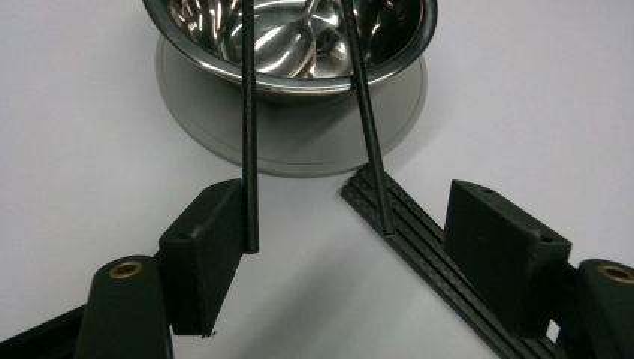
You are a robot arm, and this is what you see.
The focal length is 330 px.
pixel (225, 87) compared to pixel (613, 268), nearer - pixel (613, 268)
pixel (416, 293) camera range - 0.148 meters
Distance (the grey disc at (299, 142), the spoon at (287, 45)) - 0.053 meters
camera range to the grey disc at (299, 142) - 0.167 meters
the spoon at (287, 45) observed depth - 0.173 meters
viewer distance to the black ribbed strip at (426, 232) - 0.157 meters
